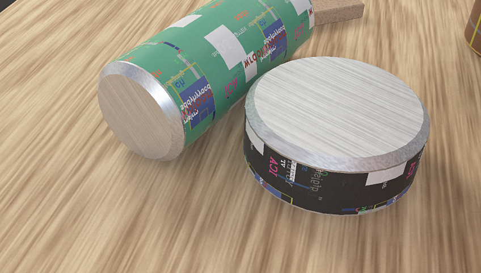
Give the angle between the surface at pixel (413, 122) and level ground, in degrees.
0 degrees

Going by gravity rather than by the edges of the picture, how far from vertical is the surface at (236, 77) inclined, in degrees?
15 degrees

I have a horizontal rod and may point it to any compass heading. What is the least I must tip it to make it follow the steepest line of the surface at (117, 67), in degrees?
48 degrees

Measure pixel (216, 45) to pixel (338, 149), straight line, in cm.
7.9 centimetres

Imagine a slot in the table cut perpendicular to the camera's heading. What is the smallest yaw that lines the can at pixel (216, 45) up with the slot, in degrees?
56 degrees

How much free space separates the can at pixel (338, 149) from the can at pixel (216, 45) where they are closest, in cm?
0.6 centimetres

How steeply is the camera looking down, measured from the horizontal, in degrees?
40 degrees

